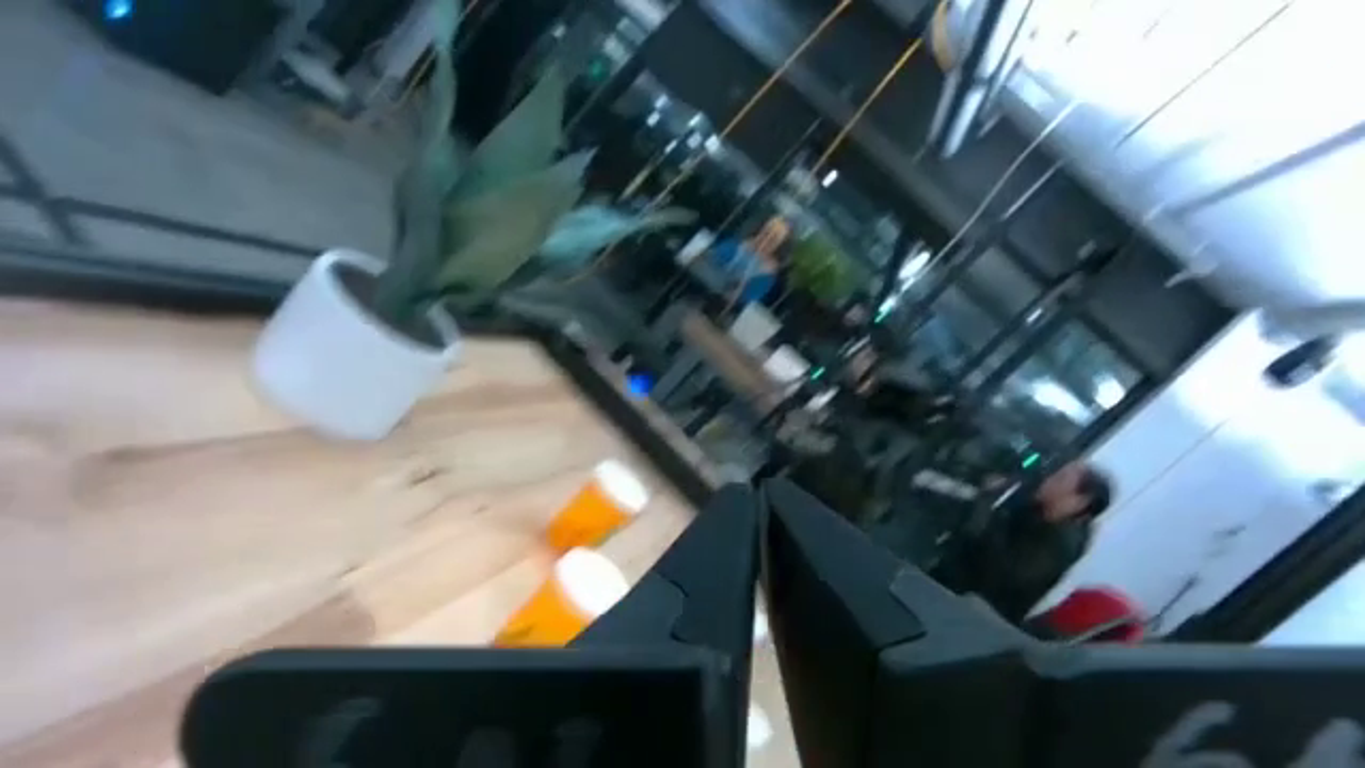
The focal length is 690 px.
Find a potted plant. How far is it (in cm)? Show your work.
Location: (357, 344)
Opposite edges: (257, 380), (562, 110)
Span in the image = √((562 − 257)² + (380 − 110)²) = 407 px
Real span ≈ 23.4 cm
Depth = focal length × real span ÷ span in the image = 690 × 23.4 ÷ 407 = 39.7 cm
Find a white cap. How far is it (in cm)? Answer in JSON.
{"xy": [589, 577], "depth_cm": 37.2}
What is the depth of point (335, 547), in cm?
34.7
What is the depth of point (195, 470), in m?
0.318
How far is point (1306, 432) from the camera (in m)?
3.648
